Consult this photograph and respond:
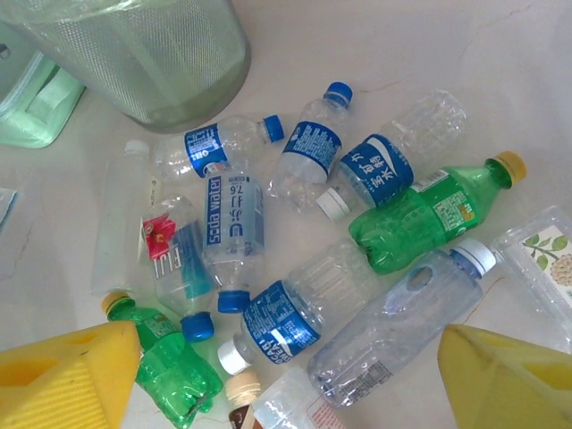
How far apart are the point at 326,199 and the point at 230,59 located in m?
0.244

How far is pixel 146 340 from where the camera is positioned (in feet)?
1.098

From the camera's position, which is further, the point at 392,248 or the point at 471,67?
the point at 471,67

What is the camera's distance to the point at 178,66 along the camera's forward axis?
0.403 meters

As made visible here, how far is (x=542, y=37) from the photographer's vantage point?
1.250ft

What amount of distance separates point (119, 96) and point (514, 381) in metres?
0.484

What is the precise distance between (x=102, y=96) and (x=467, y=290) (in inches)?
18.65

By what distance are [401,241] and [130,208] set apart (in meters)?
0.304

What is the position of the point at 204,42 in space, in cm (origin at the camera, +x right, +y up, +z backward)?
(-9.3, 20.0, -40.5)

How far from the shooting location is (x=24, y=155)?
0.596 meters

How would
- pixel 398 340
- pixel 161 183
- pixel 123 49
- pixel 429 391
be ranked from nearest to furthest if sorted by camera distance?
pixel 398 340
pixel 429 391
pixel 123 49
pixel 161 183

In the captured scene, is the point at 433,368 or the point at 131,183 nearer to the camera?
the point at 433,368

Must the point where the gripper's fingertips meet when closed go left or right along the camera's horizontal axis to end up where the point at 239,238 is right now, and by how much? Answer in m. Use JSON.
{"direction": "left", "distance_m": 0.046}

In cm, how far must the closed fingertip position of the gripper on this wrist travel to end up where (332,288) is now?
21.2

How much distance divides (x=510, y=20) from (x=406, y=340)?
38.3 cm

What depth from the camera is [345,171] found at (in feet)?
1.114

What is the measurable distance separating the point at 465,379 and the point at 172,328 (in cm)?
32.5

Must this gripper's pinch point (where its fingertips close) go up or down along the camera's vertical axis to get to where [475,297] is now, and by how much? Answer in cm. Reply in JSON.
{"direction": "down", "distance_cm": 3.2}

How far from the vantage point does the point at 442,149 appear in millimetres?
327

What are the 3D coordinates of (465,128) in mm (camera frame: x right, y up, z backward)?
(170, 81, -328)

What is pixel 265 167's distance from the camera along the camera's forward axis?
0.424m

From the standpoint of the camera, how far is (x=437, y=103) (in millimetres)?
328

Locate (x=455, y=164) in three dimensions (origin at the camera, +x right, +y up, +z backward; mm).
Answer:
(177, 51, -360)

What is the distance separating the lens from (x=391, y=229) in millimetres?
304

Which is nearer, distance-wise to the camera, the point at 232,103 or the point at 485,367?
the point at 485,367

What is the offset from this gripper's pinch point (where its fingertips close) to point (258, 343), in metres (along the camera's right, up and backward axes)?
(-0.023, -0.076, -0.205)

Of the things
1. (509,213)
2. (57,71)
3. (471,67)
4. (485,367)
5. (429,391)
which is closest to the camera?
(485,367)
